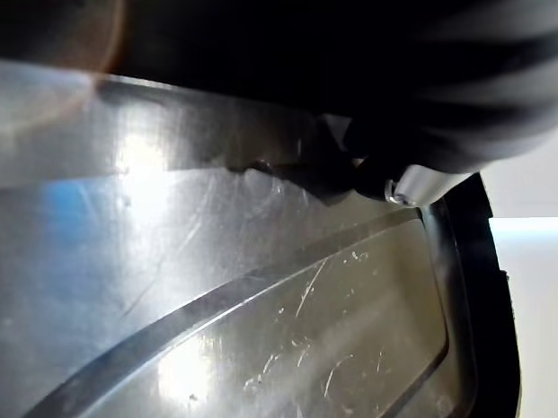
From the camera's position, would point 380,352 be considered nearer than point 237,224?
No

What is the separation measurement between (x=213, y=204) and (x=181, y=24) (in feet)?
0.146

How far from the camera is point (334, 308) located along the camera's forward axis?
10.0 centimetres

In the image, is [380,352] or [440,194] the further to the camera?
[380,352]

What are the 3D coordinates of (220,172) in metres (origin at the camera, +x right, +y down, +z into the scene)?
(-0.017, -0.010, 0.079)

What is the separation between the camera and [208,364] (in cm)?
7.1

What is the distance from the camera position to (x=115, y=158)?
0.063 m

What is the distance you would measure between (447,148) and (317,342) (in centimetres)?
7.3

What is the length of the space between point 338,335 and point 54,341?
0.083m

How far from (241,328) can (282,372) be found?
0.022 metres

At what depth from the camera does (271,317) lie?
3.30 inches

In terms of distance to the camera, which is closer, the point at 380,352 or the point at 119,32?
the point at 119,32

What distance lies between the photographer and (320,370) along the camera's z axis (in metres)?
0.093

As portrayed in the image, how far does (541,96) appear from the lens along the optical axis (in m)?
0.051

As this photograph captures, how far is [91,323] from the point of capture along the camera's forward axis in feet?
0.190

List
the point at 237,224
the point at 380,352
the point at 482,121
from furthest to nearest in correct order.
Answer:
1. the point at 380,352
2. the point at 237,224
3. the point at 482,121

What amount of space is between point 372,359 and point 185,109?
0.114m

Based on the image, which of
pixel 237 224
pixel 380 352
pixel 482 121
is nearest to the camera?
pixel 482 121

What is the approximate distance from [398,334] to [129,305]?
4.40 inches

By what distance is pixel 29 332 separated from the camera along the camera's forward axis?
0.053m

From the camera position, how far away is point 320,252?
0.324 feet

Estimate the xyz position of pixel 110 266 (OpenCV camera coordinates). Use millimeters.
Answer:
(-37, 13, 61)

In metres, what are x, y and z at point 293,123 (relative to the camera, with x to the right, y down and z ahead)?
(0.005, -0.030, 0.096)
